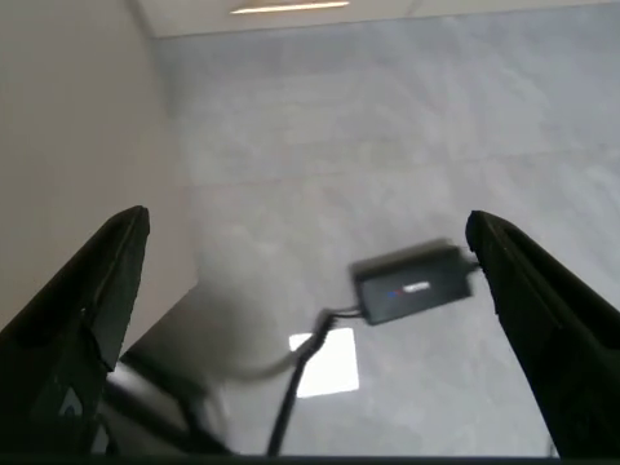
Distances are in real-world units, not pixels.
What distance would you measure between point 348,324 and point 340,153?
1.034 feet

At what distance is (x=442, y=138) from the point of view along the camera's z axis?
81.8 centimetres

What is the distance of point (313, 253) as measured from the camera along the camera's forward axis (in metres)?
0.78

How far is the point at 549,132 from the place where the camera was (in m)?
0.86

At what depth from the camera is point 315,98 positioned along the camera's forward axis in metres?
0.77

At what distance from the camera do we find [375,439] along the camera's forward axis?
80.3 centimetres

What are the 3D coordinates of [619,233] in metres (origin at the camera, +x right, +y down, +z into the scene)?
(0.612, 0.001, 0.882)

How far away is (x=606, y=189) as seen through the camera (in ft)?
2.88

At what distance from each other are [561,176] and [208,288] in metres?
0.71

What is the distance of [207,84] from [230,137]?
102mm

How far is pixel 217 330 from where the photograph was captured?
2.484 feet

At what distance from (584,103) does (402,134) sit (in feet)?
1.25

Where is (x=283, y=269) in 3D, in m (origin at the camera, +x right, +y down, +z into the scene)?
(-0.050, 0.067, 0.770)

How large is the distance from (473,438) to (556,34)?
2.616 ft

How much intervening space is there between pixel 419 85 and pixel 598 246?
1.570 feet

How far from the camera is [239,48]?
740mm

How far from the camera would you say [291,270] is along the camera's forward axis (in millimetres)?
772

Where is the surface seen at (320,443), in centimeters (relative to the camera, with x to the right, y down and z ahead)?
(1.9, 39.2, 78.7)
